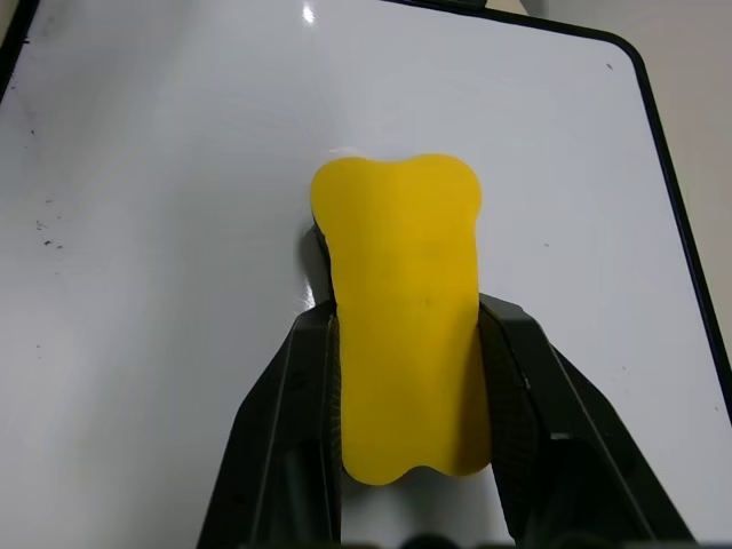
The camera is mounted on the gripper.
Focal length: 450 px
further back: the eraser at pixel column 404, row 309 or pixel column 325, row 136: Pixel column 325, row 136
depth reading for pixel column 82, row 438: 8.9 centimetres
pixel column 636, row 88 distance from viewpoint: 15.0 centimetres
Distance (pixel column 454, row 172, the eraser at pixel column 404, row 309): 3.3 centimetres
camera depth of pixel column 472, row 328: 8.9 centimetres
